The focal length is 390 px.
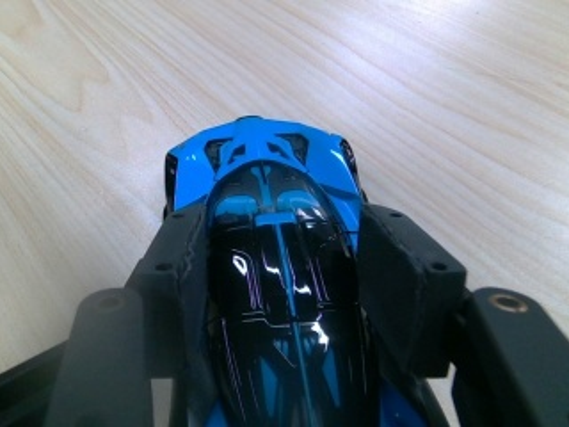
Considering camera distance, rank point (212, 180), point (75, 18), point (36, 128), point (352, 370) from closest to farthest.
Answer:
point (352, 370), point (212, 180), point (36, 128), point (75, 18)

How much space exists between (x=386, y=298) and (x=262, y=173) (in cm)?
5.6

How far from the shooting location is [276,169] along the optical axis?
120 millimetres

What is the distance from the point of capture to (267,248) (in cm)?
8.8

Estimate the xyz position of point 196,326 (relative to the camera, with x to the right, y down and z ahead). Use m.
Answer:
(-0.018, 0.023, 0.077)

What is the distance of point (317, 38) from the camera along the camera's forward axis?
0.712 ft

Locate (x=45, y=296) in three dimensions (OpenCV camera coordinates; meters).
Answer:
(-0.083, 0.029, 0.126)

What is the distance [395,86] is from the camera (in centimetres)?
19.7

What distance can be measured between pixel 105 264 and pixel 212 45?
136 mm

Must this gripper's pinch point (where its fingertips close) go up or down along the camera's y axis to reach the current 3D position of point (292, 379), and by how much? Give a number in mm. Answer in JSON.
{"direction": "down", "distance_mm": 26}

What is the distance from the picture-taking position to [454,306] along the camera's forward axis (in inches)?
2.75

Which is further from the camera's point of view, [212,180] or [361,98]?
[361,98]

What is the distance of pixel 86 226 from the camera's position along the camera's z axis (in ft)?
0.465

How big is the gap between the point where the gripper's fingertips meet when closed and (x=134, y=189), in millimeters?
74

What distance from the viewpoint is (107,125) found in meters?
0.172

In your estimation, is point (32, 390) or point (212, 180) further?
point (212, 180)

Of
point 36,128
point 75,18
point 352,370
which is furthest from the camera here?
point 75,18

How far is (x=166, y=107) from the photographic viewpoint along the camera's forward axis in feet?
0.591

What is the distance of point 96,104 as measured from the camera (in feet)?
0.588

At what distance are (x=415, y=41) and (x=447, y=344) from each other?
0.193 m

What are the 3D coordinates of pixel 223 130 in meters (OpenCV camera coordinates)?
(-0.023, -0.031, 0.145)

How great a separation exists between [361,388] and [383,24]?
0.212 meters

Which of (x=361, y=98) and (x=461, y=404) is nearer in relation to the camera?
(x=461, y=404)

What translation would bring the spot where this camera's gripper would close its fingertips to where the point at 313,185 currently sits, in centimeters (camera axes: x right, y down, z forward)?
(1.0, -1.4, 0.2)

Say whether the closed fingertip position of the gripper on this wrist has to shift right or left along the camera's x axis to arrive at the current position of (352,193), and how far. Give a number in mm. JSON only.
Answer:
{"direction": "right", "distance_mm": 21}

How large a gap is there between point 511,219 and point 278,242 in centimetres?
11.1

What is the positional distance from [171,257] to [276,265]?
2.5 centimetres
